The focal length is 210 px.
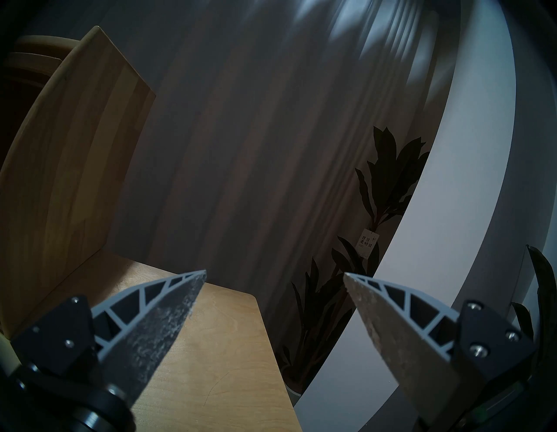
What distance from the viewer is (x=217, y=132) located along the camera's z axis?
1.00 m

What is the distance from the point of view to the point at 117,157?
393mm

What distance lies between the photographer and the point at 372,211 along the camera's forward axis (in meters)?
1.03

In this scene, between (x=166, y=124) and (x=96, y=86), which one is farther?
(x=166, y=124)

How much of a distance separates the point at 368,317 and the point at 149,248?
114.8 centimetres

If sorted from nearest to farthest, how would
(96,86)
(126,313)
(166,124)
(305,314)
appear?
(126,313)
(96,86)
(166,124)
(305,314)

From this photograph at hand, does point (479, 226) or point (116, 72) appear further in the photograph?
point (479, 226)

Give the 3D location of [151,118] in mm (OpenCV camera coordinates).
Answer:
(-580, -446, 920)

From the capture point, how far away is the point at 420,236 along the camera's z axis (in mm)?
468

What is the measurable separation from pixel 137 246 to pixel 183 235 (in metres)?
0.24

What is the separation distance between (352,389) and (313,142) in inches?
41.73

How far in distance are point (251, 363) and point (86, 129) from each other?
0.46 metres

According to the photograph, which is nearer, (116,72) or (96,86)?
(96,86)

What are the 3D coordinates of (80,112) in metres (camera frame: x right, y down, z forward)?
(-0.251, -0.131, 0.221)

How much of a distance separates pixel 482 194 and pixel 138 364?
0.57 metres

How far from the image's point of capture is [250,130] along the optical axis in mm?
1031

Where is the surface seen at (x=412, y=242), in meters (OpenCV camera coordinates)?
(0.330, 0.069, 0.481)

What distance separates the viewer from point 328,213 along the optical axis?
4.002 ft

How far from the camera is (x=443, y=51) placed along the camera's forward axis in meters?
1.25

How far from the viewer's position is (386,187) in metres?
0.94

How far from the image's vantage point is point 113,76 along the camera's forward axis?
260 mm

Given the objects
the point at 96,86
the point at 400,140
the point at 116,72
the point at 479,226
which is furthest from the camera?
the point at 400,140

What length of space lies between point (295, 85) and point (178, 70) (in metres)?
0.58
